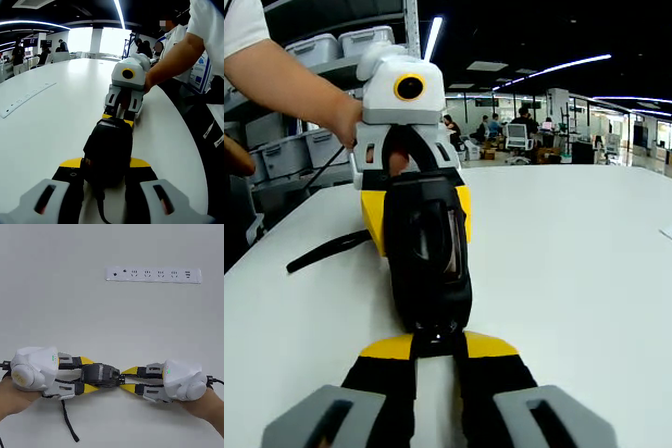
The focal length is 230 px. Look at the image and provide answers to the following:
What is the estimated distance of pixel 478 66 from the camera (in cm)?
435.2

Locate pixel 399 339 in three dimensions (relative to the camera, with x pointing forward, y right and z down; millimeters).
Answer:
(97, -22, 55)

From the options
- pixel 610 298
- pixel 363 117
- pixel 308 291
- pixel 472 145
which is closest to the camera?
pixel 610 298

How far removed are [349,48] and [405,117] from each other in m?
1.208

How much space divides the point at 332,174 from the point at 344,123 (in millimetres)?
875

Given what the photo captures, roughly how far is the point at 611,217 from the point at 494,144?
16.846 feet

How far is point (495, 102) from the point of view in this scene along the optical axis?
5.099 m

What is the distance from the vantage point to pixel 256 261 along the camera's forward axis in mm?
208

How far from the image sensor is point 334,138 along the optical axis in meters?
1.124

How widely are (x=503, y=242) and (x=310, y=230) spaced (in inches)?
10.09

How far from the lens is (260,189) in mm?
925

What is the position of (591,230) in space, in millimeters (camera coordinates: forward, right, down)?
(233, 170, 7)

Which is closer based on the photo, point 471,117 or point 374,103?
point 374,103

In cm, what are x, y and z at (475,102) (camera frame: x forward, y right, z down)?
(515.9, 71.0, -302.4)

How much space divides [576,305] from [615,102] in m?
7.068

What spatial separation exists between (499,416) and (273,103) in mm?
361

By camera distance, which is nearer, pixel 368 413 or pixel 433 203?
pixel 368 413

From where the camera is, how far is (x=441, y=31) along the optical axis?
259.9 cm

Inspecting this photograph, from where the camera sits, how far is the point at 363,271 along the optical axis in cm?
19.3

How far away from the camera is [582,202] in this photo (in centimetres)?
32.2

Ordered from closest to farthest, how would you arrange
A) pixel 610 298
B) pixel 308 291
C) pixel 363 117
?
1. pixel 610 298
2. pixel 308 291
3. pixel 363 117

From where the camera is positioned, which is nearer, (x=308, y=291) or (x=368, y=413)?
(x=368, y=413)

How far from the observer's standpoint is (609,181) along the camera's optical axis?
444 mm
